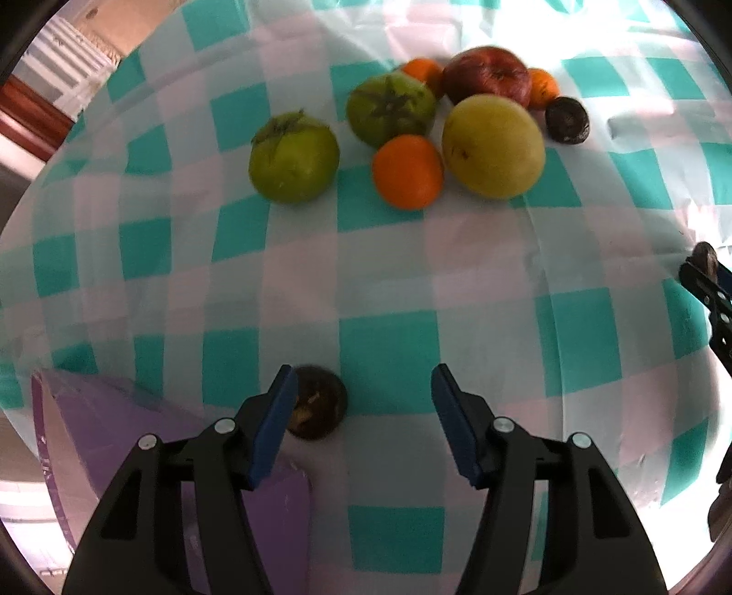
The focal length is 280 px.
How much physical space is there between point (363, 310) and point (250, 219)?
0.391 feet

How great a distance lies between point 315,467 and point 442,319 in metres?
0.111

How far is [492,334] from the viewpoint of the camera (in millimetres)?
138

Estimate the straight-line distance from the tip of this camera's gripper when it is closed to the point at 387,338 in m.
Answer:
0.029

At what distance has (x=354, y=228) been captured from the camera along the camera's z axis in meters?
0.175

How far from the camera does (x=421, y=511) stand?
0.121 meters

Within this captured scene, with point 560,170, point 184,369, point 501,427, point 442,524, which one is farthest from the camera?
point 184,369

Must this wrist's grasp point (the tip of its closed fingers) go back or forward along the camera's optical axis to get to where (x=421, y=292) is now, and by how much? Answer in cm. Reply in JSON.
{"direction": "forward", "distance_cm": 2.3}

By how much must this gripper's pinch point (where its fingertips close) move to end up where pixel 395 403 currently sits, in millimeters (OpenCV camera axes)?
(16, 19, 11)

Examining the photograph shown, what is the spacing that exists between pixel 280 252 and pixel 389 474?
0.154 m

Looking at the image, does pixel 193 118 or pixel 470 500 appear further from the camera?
pixel 193 118

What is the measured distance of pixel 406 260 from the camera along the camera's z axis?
16.1cm

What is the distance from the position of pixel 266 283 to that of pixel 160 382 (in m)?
0.136

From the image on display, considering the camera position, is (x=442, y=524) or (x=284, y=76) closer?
(x=442, y=524)

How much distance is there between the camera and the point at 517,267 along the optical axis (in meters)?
0.143

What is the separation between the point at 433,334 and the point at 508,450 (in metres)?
0.088

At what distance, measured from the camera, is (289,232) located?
187mm

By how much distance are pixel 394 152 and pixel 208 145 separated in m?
0.167

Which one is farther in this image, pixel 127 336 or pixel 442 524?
pixel 127 336

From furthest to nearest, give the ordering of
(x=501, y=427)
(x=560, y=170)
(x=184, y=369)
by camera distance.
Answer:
(x=184, y=369), (x=560, y=170), (x=501, y=427)

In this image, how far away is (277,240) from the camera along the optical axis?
0.617 ft

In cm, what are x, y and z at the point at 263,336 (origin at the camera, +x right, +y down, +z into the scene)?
(-6.5, 2.2, 17.2)

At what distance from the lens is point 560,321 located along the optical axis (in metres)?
0.129

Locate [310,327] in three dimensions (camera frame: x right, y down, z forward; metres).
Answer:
(-0.032, 0.015, 0.165)

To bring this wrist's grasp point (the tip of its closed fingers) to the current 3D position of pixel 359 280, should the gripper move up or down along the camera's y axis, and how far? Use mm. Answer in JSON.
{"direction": "up", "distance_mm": 47}

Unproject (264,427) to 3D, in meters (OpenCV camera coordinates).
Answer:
(-0.030, 0.037, 0.075)

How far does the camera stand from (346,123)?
0.192 meters
